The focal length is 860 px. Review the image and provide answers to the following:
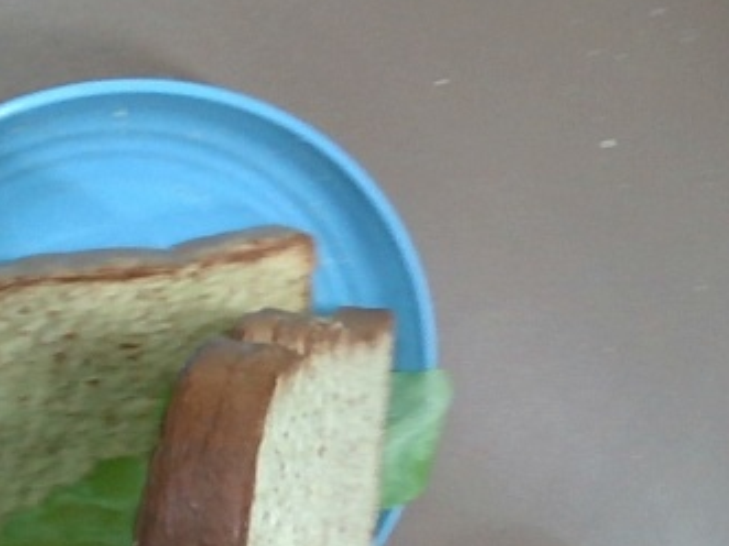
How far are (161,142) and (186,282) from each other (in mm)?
38

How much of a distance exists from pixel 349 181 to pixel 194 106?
0.05m

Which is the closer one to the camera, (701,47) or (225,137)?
(225,137)

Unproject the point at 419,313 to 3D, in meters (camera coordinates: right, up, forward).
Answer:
(0.017, -0.013, 0.274)

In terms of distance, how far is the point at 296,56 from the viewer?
0.26 meters

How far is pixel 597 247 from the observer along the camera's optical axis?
354 mm

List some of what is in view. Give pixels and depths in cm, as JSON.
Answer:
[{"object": "round sky-blue plate", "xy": [69, 179], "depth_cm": 21.9}, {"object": "brown wholegrain toast slice", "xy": [265, 511], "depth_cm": 14.6}]

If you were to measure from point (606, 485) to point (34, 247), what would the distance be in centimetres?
28.9

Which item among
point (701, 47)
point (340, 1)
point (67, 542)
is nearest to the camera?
point (67, 542)

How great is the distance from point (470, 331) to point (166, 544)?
0.21 meters

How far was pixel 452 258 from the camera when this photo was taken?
31.3 centimetres

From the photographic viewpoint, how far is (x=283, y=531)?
6.28 inches

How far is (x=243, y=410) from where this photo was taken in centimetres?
13.8

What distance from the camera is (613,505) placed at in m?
0.41

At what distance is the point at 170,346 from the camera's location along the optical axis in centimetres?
23.2

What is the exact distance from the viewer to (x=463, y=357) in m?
0.33

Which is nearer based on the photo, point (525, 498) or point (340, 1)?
point (340, 1)

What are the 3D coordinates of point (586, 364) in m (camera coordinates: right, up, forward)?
(0.092, -0.039, 0.370)
